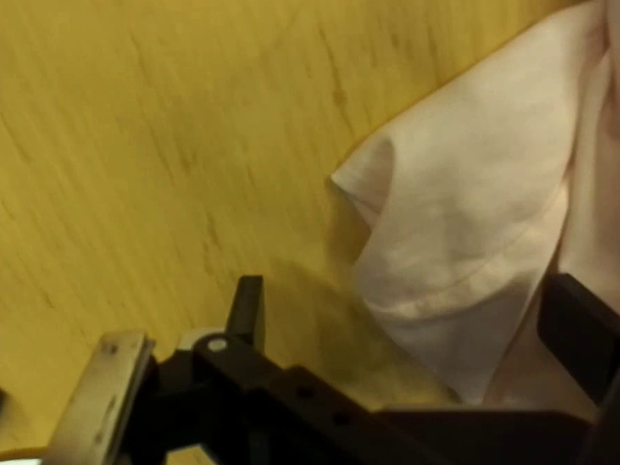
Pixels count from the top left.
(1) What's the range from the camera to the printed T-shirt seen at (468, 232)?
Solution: Depth: 17.2 centimeters.
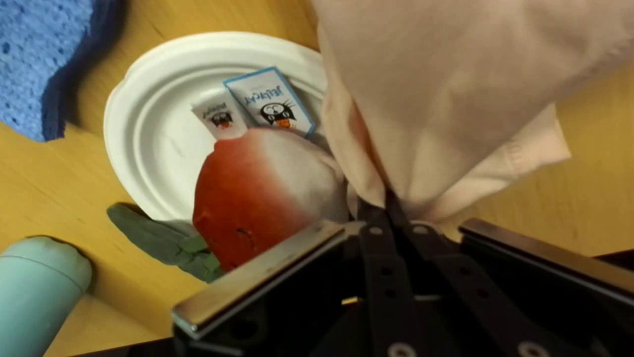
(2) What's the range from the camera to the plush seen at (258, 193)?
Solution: Depth: 15.2 centimeters.
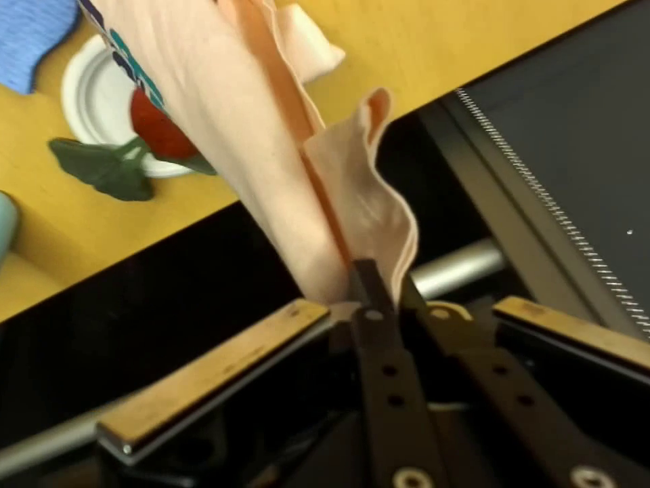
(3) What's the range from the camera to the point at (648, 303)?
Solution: Depth: 38.8 centimeters.
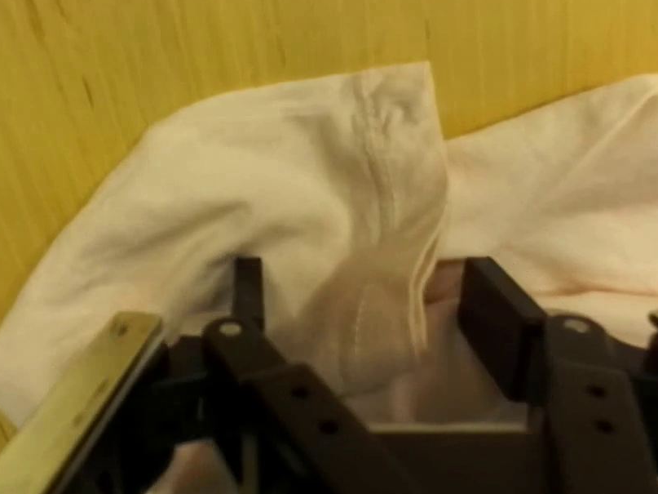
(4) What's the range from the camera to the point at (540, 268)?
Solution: Depth: 17.4 centimeters.
